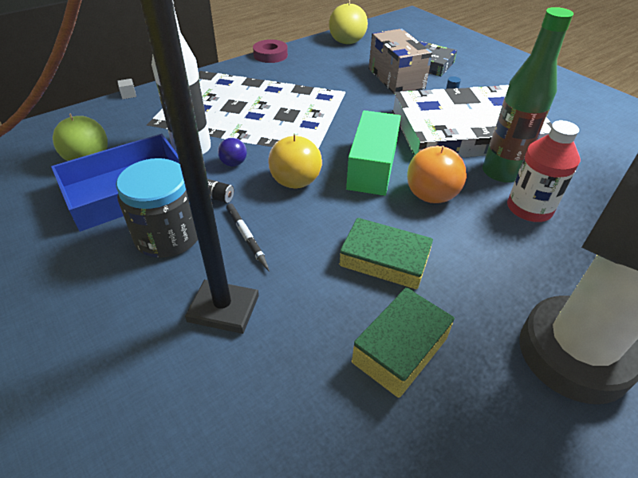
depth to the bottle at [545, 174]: 23 inches
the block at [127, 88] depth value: 33 inches
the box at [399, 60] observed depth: 33 inches
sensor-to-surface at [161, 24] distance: 12 inches
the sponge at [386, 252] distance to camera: 22 inches
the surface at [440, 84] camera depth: 36 inches
